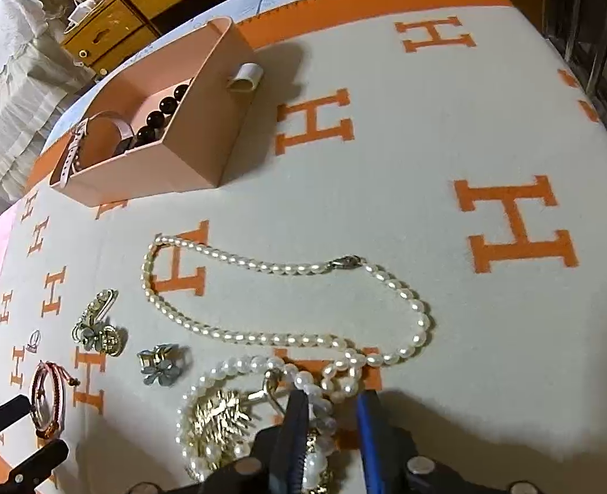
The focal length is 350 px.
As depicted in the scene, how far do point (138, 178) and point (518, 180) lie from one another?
0.703 ft

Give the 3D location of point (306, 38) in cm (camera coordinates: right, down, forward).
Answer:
(-0.1, -16.6, 23.4)

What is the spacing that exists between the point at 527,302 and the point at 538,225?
1.36 inches

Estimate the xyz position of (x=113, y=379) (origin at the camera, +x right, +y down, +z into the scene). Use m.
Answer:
(-0.121, 0.076, 0.179)

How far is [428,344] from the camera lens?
0.391ft

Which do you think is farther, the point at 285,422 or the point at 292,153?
the point at 292,153

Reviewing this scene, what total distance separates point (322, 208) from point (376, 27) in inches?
6.28

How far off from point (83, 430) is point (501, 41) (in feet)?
1.250

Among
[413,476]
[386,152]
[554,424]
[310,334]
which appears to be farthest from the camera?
[386,152]

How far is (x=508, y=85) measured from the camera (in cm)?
15.1

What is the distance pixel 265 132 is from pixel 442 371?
0.164 metres

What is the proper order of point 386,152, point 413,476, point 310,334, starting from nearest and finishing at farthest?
point 413,476
point 310,334
point 386,152

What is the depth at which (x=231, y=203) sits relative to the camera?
0.188 m

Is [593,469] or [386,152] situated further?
[386,152]

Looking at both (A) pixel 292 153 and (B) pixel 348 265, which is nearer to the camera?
(B) pixel 348 265

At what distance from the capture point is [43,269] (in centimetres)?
28.0

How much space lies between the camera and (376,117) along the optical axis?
0.173m

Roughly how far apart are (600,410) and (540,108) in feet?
0.483

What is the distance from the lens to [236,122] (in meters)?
0.209

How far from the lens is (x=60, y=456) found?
0.161 m

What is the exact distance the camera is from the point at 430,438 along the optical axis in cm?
10.4

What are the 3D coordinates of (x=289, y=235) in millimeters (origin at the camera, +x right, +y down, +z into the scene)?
(-7, -6, 163)

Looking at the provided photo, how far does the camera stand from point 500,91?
0.495 ft
